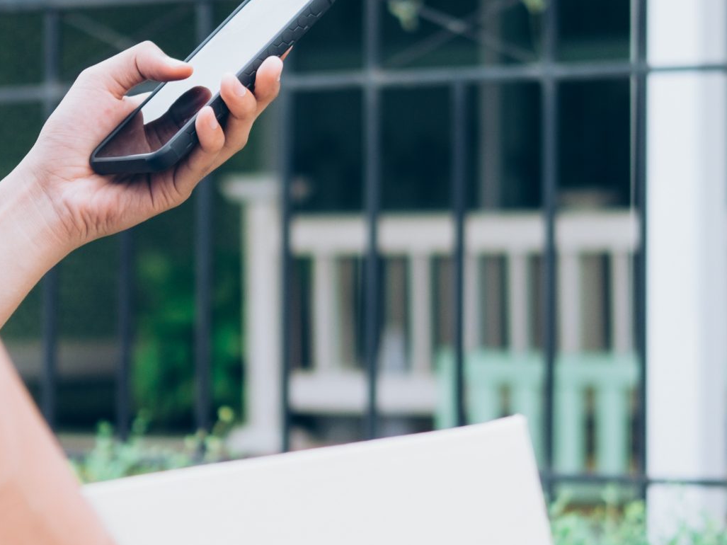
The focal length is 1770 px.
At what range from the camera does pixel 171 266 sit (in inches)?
277

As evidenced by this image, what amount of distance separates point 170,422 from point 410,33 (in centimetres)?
202

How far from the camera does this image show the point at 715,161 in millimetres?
3987

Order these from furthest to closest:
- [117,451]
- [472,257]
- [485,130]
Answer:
1. [485,130]
2. [472,257]
3. [117,451]

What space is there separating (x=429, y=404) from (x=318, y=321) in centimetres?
48

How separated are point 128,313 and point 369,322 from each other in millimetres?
675

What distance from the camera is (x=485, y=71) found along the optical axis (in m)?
3.61

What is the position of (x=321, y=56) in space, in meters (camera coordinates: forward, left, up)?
(8.10, 0.19, 0.99)

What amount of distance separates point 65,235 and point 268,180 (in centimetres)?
504

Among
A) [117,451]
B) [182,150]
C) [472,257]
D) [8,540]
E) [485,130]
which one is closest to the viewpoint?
[8,540]

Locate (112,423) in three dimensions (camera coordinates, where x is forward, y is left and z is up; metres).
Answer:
(7.13, 1.01, -0.61)

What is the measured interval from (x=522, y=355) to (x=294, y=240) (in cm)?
87

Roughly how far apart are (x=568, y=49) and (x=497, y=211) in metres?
0.75

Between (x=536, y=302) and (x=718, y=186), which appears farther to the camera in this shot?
(x=536, y=302)

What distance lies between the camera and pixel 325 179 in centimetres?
811

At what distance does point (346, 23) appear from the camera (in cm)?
795

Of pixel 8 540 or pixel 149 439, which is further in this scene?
pixel 149 439

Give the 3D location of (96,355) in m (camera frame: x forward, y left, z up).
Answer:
(7.68, 1.16, -0.36)

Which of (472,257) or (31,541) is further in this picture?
(472,257)

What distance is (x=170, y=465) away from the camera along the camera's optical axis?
12.0 feet

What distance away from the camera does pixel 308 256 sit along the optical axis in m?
6.68

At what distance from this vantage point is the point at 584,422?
5.59 m

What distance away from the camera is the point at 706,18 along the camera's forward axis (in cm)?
395
